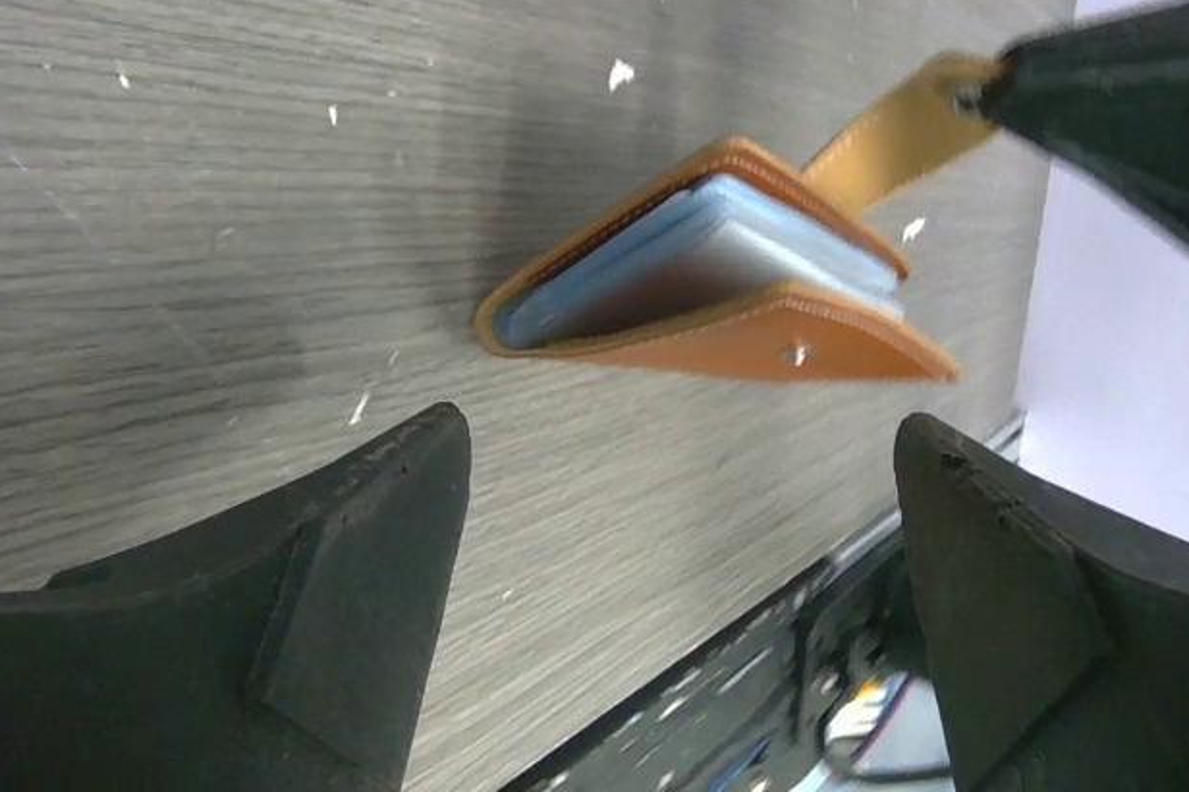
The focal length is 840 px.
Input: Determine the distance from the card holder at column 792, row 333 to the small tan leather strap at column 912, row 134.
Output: Roughly 5.1 centimetres
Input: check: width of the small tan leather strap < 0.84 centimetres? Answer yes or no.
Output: No
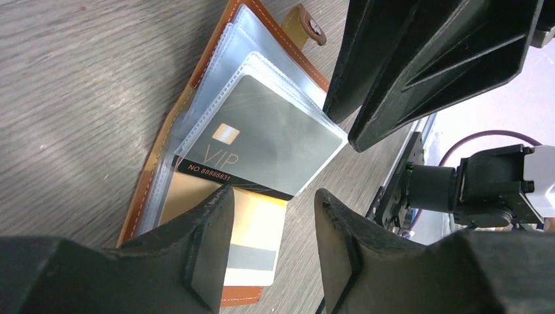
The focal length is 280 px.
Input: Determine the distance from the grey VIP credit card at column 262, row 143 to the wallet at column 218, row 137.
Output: Roughly 2.4 centimetres
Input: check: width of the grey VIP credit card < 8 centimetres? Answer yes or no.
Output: Yes
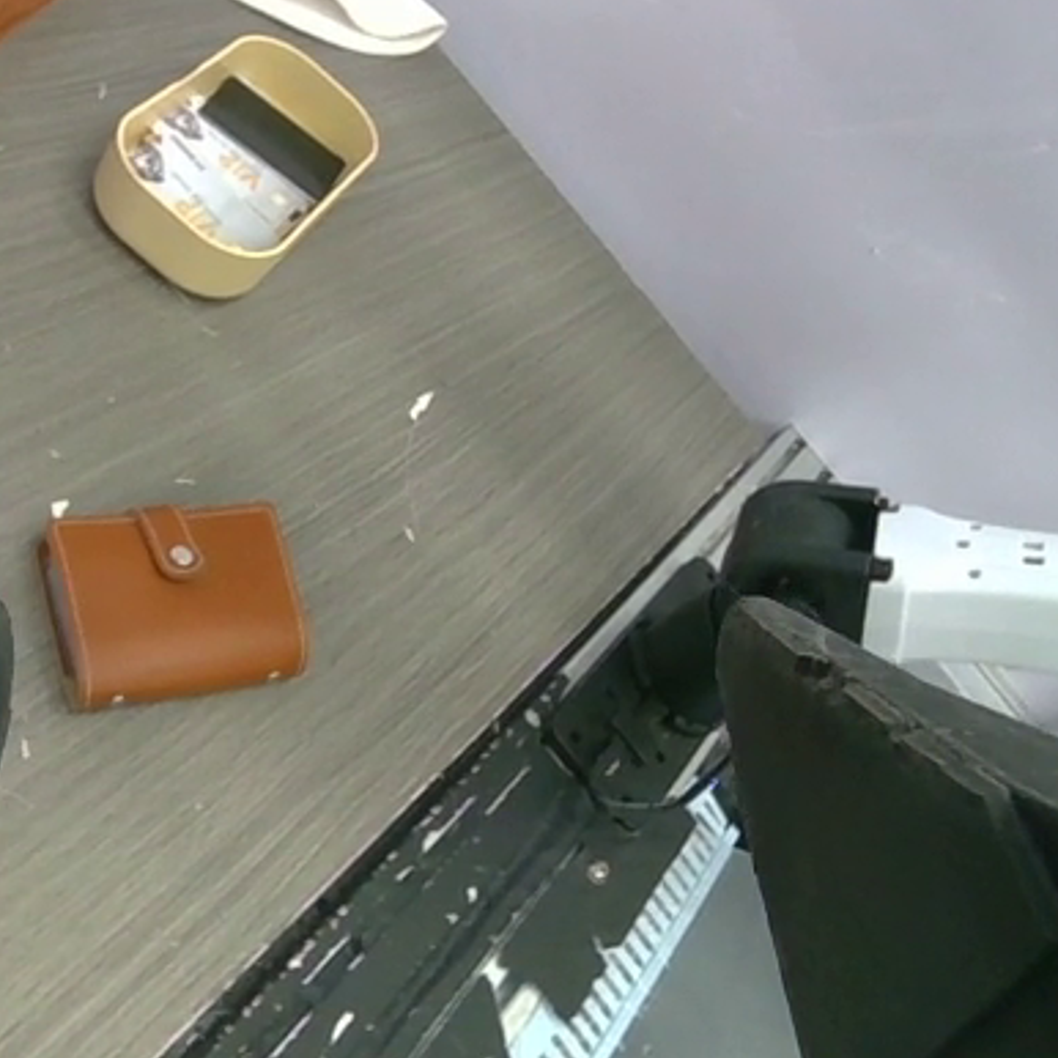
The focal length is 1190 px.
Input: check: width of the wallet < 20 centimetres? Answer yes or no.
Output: Yes
